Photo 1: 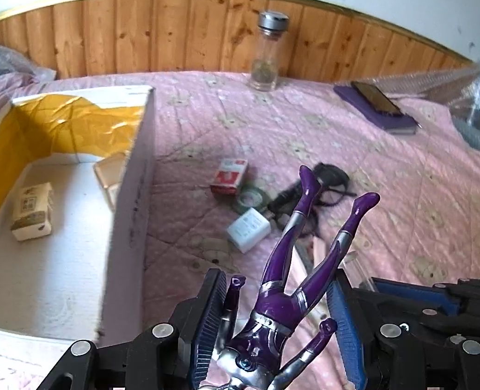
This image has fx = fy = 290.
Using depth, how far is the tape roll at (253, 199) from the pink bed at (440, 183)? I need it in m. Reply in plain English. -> Somewhere around 0.384 m.
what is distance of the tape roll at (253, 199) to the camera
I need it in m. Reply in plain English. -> The camera is 0.369 m from the tape roll at (253, 199).
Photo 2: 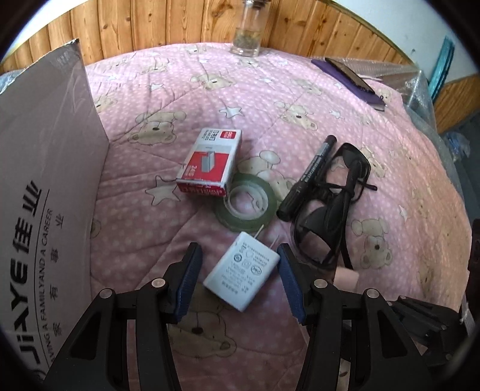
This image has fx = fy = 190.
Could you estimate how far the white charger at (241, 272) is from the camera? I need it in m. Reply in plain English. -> Estimated at 0.099 m.
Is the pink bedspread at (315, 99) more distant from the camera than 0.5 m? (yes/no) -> No.
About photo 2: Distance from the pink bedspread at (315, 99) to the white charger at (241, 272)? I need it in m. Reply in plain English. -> approx 0.292 m
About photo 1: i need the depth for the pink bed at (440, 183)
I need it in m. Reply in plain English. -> Its depth is about 0.460 m.
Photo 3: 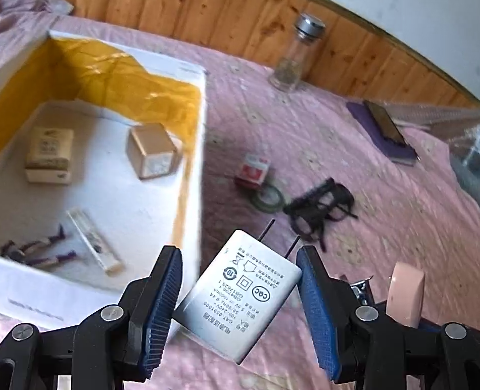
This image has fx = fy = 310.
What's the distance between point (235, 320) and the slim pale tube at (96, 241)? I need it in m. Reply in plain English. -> Best guess: 0.234 m.
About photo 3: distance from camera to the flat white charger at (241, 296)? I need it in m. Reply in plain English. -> 0.105 m.
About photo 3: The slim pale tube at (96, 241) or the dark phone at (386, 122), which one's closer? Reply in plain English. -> The slim pale tube is closer to the camera.
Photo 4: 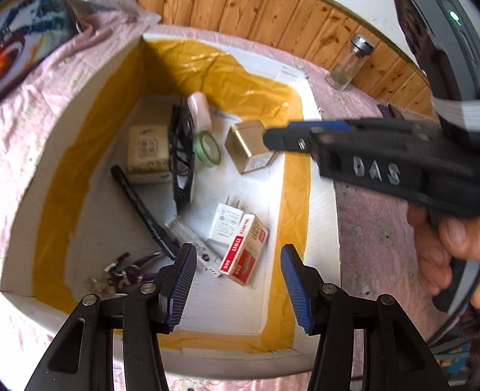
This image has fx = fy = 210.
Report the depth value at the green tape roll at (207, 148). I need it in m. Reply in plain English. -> I'd say 0.250 m.
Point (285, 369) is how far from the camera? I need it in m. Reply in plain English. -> It's 0.090 m away.
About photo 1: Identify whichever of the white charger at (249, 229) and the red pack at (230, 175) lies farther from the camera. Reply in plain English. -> My answer is the red pack.
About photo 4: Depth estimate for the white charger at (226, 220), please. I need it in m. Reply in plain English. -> Roughly 0.220 m from the viewpoint.
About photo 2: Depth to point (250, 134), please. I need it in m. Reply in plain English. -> Depth: 0.186 m.
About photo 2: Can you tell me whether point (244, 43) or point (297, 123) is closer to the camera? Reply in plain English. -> I'd say point (297, 123).
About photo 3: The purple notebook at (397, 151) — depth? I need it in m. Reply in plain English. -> I'd estimate 0.697 m.
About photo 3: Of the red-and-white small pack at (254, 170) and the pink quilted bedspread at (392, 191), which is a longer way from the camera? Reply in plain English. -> the pink quilted bedspread
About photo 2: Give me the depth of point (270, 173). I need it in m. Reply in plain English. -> 0.163 m.
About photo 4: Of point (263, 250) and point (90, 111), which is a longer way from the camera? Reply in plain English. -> It's point (263, 250).
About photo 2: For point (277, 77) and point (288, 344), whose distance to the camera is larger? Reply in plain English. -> Point (277, 77), it's more distant.
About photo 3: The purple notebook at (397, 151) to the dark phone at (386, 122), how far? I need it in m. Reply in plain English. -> Looks like 0.112 m.
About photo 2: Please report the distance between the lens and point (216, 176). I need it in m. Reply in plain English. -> I'd say 0.125 m.
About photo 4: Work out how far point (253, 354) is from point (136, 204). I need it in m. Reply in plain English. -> roughly 0.181 m
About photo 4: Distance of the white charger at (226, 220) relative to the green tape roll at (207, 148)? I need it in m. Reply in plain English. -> Around 0.093 m, point to point.
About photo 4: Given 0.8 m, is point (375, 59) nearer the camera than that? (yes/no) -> Yes.
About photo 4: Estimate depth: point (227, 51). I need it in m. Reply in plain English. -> Looks like 0.209 m.
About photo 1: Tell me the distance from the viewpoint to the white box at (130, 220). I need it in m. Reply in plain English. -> I'd estimate 0.222 m.
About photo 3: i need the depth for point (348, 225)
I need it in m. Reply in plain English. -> Roughly 0.463 m.
